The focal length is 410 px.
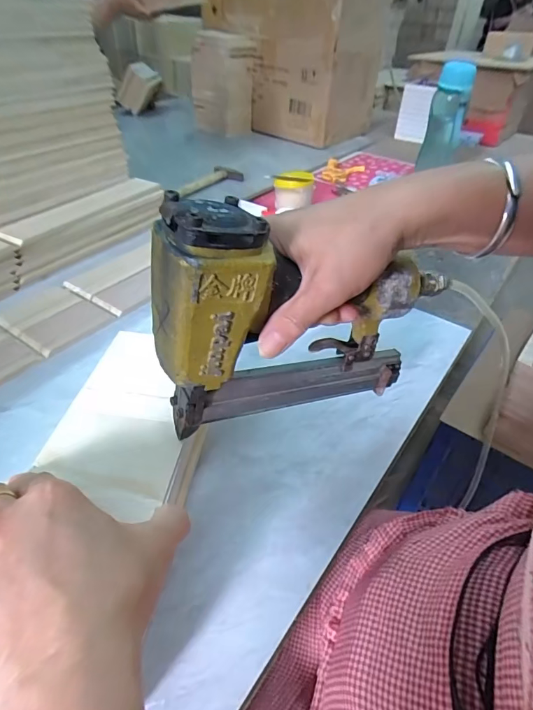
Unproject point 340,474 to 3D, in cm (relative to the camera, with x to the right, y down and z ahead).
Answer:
(6.6, 10.6, 36.7)

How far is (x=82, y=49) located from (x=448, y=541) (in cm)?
73.4

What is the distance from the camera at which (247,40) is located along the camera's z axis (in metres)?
1.078

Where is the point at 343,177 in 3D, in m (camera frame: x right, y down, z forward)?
(0.185, -0.426, 0.985)

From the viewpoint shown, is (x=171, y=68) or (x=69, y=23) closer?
(x=69, y=23)

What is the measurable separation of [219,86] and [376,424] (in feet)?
3.606

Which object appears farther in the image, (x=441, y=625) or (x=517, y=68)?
(x=517, y=68)

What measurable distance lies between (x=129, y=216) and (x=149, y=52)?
1.480 meters

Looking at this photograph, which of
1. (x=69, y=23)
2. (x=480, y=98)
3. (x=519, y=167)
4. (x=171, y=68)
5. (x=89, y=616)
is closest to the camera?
(x=89, y=616)

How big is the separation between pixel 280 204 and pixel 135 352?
58.2 centimetres

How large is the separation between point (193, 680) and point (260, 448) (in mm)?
177

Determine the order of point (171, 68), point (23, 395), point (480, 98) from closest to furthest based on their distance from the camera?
1. point (23, 395)
2. point (480, 98)
3. point (171, 68)

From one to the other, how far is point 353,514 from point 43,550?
23.6 centimetres

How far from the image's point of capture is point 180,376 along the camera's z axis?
24.4 centimetres

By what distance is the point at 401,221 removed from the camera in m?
0.242

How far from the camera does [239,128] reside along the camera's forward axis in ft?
3.991

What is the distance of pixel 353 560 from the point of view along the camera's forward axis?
387mm

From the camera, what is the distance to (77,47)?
0.559 metres

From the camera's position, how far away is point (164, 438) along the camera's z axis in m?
0.313

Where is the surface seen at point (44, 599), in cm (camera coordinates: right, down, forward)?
(-9.2, 10.1, 17.1)

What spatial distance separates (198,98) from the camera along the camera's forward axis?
116.5 centimetres

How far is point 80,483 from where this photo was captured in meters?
0.282

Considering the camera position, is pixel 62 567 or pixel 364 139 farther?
pixel 364 139
